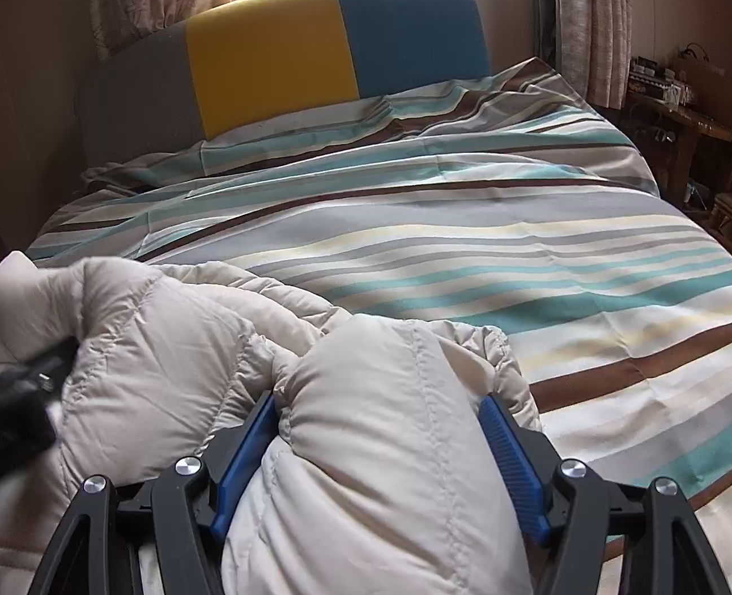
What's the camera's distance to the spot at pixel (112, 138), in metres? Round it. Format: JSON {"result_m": 0.65}
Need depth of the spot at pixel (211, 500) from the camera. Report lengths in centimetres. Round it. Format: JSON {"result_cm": 7}
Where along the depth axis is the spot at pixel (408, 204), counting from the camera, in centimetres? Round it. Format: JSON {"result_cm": 28}
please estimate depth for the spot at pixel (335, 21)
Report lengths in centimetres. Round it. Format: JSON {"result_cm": 65}
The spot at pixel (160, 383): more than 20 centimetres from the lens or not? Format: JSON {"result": false}
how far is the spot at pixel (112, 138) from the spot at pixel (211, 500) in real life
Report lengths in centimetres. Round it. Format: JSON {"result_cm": 96}
